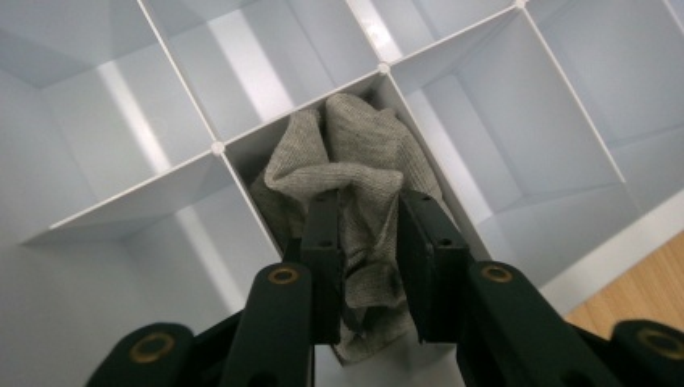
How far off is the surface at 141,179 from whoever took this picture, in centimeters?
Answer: 15.0 centimeters.
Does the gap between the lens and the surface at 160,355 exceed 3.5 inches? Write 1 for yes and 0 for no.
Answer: 0
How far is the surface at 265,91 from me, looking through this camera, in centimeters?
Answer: 16.2 centimeters.
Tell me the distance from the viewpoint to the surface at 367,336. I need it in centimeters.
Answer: 10.0 centimeters.
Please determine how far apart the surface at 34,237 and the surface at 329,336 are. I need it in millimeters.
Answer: 87 millimeters.
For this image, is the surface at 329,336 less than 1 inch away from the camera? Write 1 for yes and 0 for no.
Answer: 0
